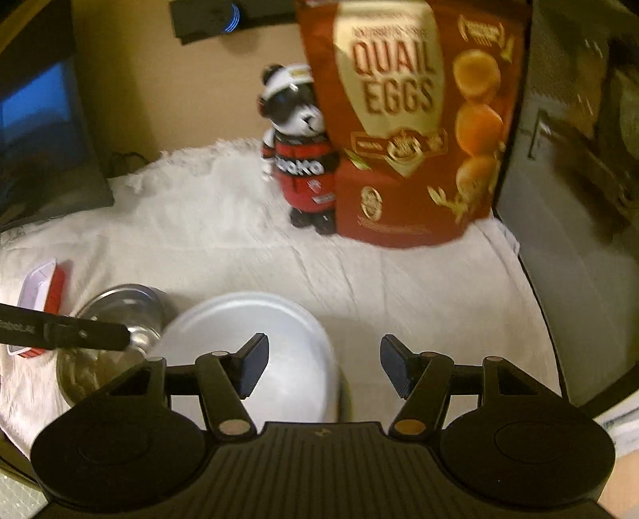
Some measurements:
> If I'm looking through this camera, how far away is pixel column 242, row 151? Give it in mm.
456
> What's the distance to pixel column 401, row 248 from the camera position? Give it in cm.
41.3
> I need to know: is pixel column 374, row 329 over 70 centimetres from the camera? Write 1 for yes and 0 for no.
0
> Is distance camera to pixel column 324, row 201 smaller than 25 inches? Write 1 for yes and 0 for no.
1
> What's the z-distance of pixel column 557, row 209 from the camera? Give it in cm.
27.5
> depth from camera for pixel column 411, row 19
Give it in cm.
21.5
